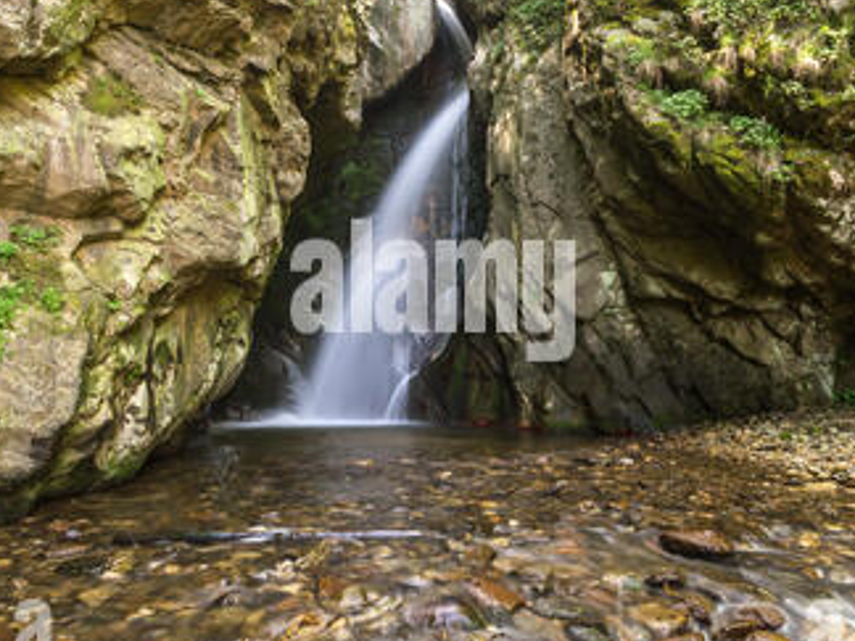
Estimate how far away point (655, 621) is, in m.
2.518
